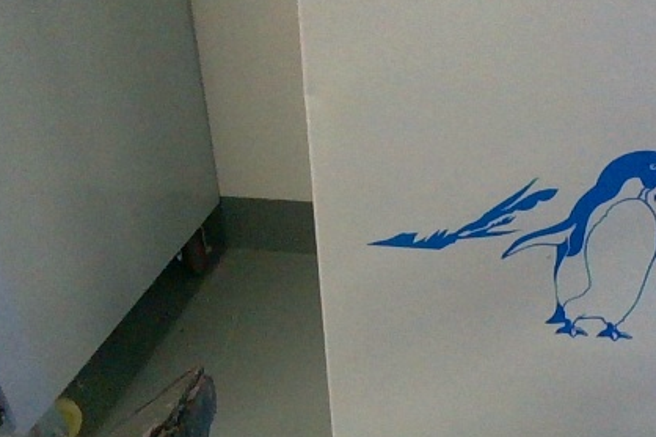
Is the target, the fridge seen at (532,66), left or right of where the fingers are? right
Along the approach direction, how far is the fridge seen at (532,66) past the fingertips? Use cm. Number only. 26.0
